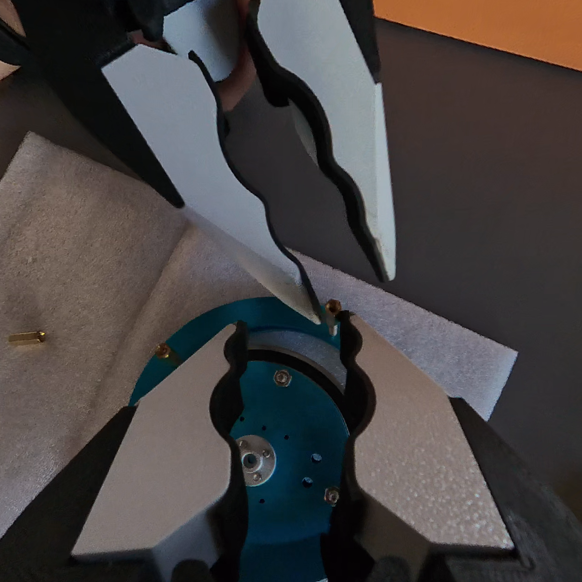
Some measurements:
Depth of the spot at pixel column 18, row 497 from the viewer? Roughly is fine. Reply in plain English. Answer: Roughly 7 in.
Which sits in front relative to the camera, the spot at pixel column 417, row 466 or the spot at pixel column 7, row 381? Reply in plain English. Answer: It's the spot at pixel column 417, row 466.
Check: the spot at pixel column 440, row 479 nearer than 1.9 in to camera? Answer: No
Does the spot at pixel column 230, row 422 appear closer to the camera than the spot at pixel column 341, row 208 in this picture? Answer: Yes
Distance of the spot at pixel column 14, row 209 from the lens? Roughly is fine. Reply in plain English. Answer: Estimated at 9 in.
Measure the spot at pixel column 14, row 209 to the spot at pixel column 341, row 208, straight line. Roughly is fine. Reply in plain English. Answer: I get 7 in.
